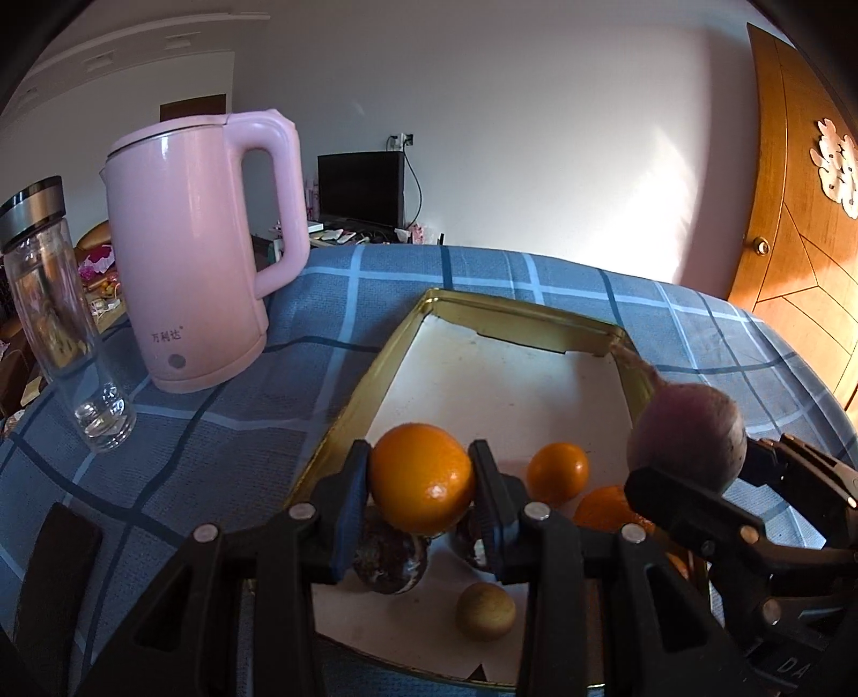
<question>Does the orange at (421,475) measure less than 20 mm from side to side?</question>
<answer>no</answer>
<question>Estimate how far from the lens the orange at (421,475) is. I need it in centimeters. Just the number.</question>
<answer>9.4</answer>
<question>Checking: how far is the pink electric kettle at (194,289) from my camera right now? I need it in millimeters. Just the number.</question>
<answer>207</answer>
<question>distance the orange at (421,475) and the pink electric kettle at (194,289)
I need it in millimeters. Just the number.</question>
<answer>229</answer>
